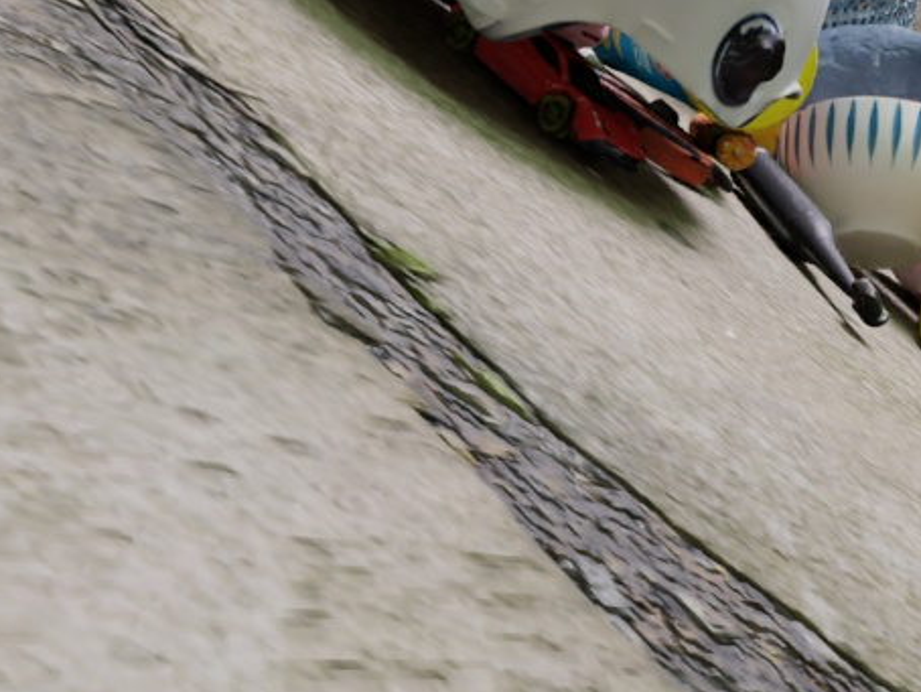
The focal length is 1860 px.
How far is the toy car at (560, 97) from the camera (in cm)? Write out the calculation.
Endpoints: (459, 10), (628, 164)
Actual span: about 9.4 cm
Apparent span = sqrt((628 - 459)^2 + (164 - 10)^2) = 229 px
Depth = focal length * actual span / apparent span = 1860 * 9.4 / 229 = 76.3 cm
